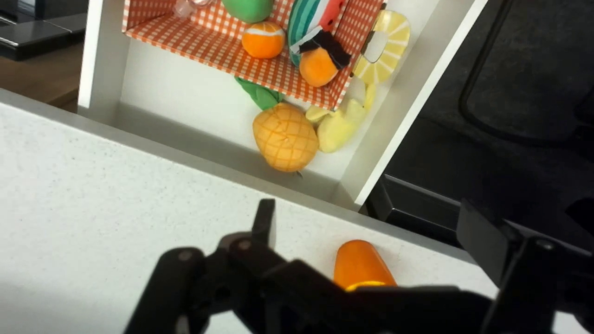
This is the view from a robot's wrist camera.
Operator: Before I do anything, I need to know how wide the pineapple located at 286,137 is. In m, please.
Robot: Approx. 0.082 meters.
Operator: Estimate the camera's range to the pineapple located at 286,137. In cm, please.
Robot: Approx. 45.5 centimeters.
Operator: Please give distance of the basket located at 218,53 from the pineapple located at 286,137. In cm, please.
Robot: Approx. 13.4 centimeters.
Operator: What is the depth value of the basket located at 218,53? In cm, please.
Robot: Approx. 40.7 centimeters.
